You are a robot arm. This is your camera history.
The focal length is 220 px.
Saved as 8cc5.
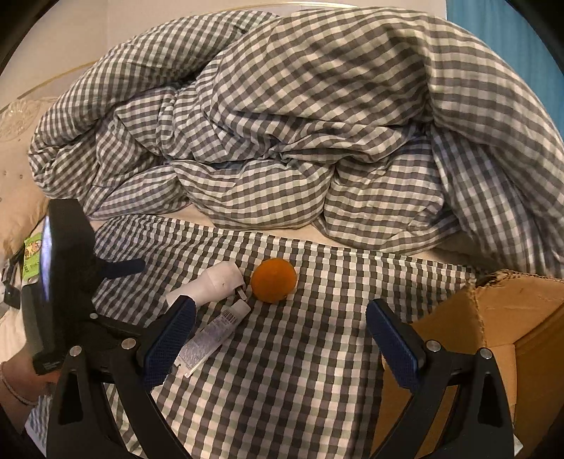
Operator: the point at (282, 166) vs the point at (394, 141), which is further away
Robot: In this photo, of the point at (282, 166) and the point at (394, 141), the more distant one is the point at (282, 166).
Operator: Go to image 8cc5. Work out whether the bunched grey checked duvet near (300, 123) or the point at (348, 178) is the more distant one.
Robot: For the bunched grey checked duvet near (300, 123) versus the point at (348, 178), the deeper object is the point at (348, 178).
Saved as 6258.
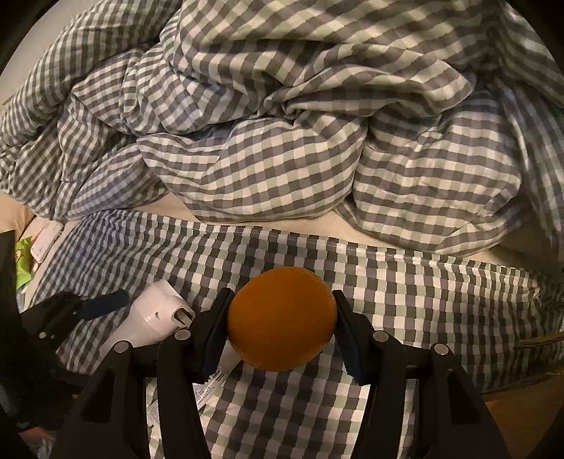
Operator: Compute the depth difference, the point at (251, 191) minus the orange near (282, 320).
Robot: The extra depth of the point at (251, 191) over the orange near (282, 320) is 116 mm.
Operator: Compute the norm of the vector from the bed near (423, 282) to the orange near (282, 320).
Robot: The real-world distance between the bed near (423, 282) and the orange near (282, 320) is approximately 146 mm.
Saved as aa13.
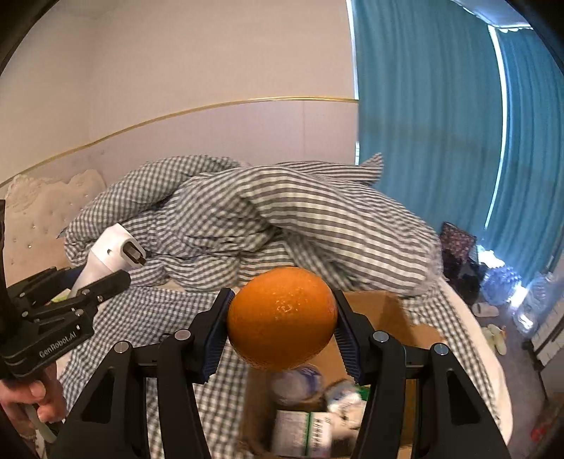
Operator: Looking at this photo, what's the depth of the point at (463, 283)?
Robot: The point at (463, 283) sits 1228 mm from the camera.
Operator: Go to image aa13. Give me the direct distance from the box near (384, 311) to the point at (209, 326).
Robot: Taking depth into account, the box near (384, 311) and the point at (209, 326) are 396 mm apart.
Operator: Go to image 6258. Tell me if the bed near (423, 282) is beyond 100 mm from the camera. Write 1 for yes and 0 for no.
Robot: 1
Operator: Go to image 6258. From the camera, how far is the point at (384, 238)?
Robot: Along the camera's viewing axis, the point at (384, 238) is 197 mm out.
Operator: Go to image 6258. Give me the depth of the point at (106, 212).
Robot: Relative to the camera, the point at (106, 212) sits at a depth of 268 mm.
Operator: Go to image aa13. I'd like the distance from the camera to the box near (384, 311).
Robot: The range from the camera to the box near (384, 311) is 381 mm.
